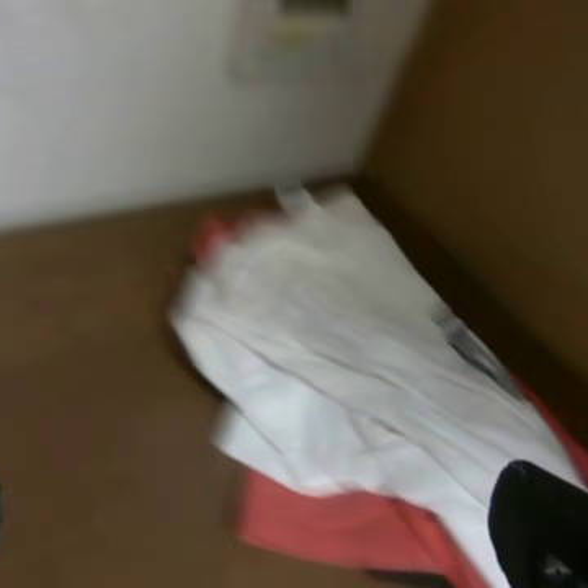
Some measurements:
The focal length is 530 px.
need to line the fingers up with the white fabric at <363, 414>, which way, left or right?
right
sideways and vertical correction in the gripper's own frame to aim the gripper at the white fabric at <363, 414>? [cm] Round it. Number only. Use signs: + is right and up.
9, -17
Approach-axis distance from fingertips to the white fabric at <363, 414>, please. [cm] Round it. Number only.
24
